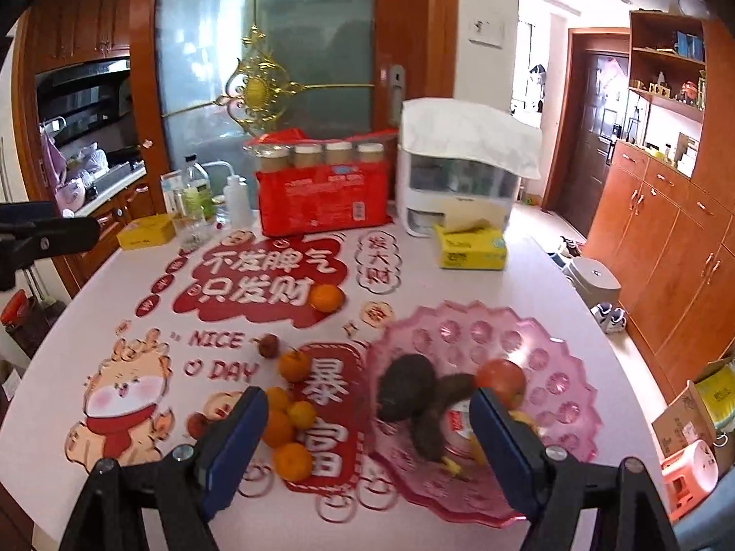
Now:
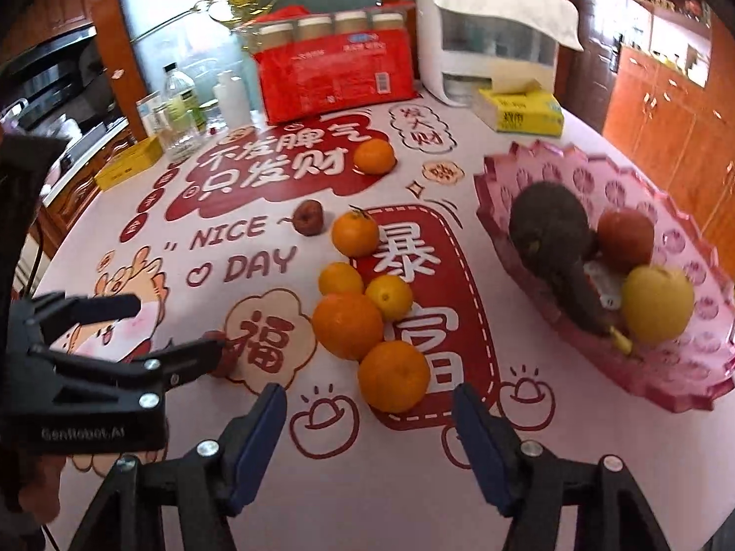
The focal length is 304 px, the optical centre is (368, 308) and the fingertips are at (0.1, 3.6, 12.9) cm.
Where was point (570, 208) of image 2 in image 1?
[419, 378]
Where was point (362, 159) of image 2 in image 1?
[317, 300]
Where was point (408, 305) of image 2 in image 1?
[313, 421]
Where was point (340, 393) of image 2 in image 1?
[266, 464]
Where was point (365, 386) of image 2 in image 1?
[274, 463]
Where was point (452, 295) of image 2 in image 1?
[347, 418]
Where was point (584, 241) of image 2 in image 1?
[432, 399]
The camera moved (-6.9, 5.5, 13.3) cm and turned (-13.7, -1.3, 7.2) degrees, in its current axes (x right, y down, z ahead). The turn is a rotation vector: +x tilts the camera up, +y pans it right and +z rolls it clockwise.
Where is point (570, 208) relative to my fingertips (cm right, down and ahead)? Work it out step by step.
Same point in image 1: (419, 378)
Lens distortion: too large to triangulate
Estimated depth ≈ 15.2 cm
Right of the camera ≈ 12.6 cm
Down from the camera ≈ -6.2 cm
Offset = (right, down, depth) - fingertips = (12.6, -6.2, 15.2) - (0.1, 3.6, 12.9) = (12.5, -9.8, 2.3) cm
Would the fingertips close on that exact spot? no
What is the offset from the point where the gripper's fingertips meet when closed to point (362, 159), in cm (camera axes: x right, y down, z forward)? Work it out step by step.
Same point in image 1: (317, 300)
Lens distortion: too large to triangulate
Estimated depth ≈ 30.6 cm
Right of the camera ≈ -0.7 cm
Down from the camera ≈ -16.4 cm
Offset = (right, down, depth) - fingertips = (-0.7, -16.4, 30.6) - (0.1, 3.6, 12.9) = (-0.8, -20.0, 17.7) cm
Would the fingertips close on that exact spot? no
